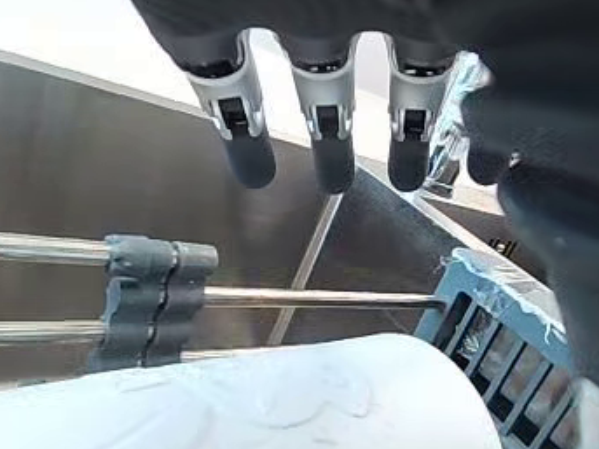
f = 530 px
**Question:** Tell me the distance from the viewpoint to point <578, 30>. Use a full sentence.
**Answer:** The z-distance from the camera to point <578, 30> is 4.8 centimetres.

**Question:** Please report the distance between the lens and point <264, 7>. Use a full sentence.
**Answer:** Point <264, 7> appears at a camera distance of 9.1 centimetres.

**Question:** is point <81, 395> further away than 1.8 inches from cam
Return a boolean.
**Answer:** True

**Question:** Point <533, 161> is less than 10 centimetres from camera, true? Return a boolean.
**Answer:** True

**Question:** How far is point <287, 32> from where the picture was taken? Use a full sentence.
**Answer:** The depth of point <287, 32> is 10.0 centimetres.

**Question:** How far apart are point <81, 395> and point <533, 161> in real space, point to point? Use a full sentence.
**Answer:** A string stretched from point <81, 395> to point <533, 161> would measure 8.9 centimetres.

